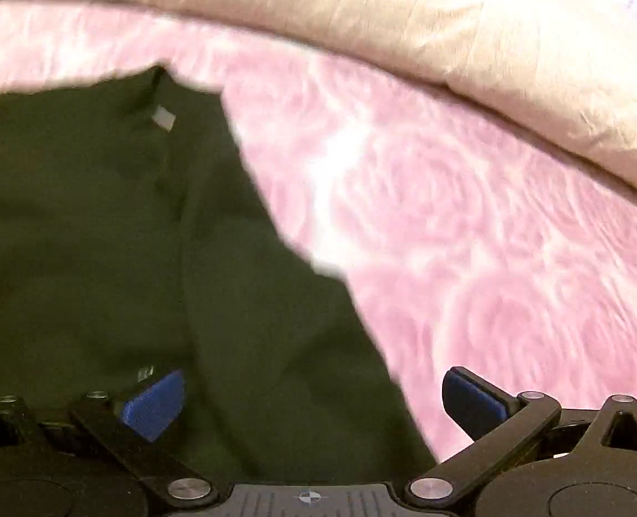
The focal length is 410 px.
### Say whether point (306, 409) sits closer to the lens than point (538, 47) does. Answer yes or no.
Yes.

### Where in the image can you see a dark long-sleeved shirt?
(51, 232)

### Find a rolled duvet. Give the pixel, then the depth in inches.
(366, 0), 14 inches

### Tell me the distance from the viewpoint to the pink rose-patterned bedspread seen at (477, 265).
Approximately 11 inches.

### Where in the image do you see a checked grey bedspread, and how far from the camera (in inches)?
I can't tell, because I don't see any checked grey bedspread.

